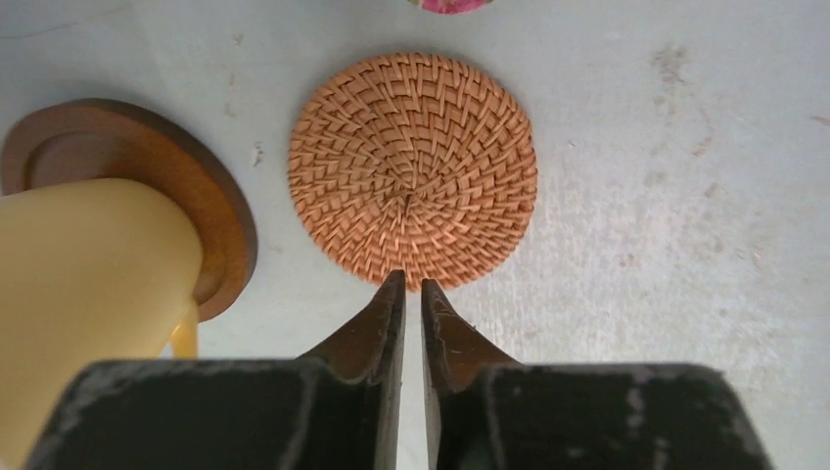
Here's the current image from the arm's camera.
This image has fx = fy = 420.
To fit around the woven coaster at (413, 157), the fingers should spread 3.8 in.
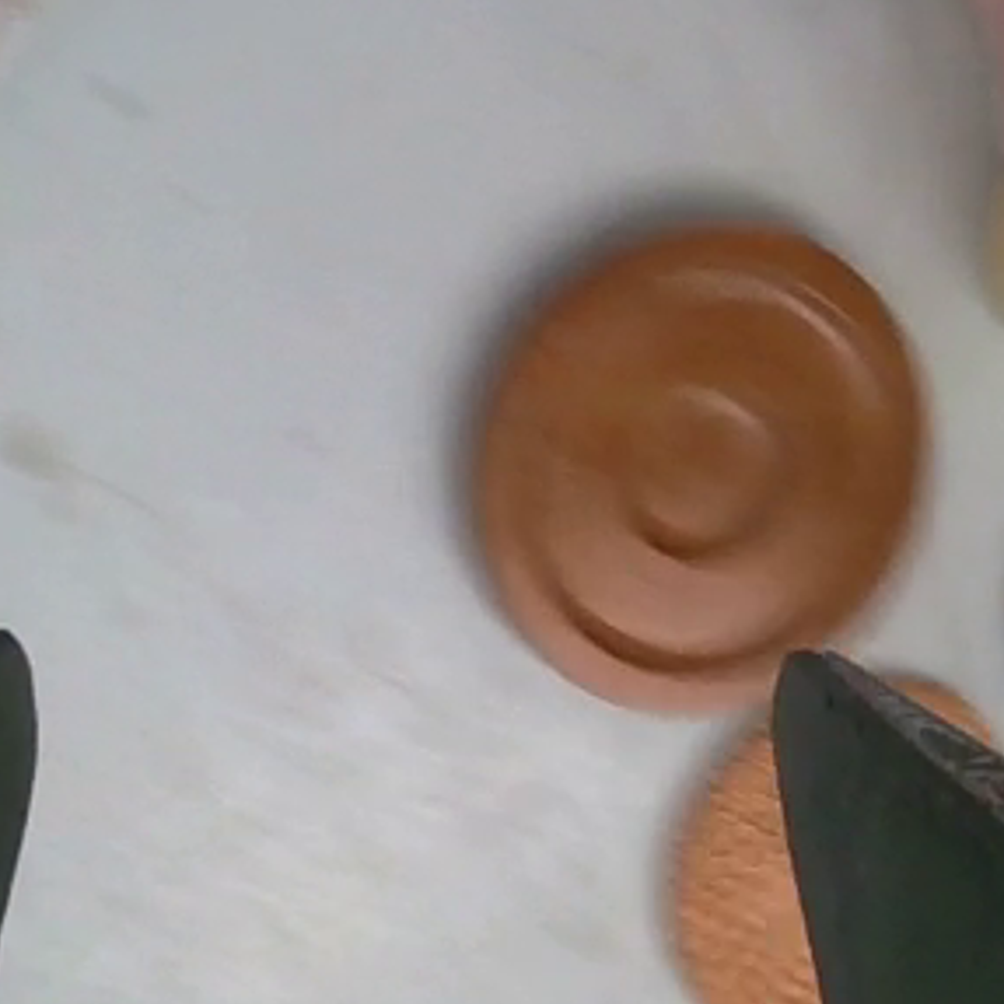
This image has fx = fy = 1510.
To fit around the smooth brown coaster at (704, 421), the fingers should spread 4.2 in.
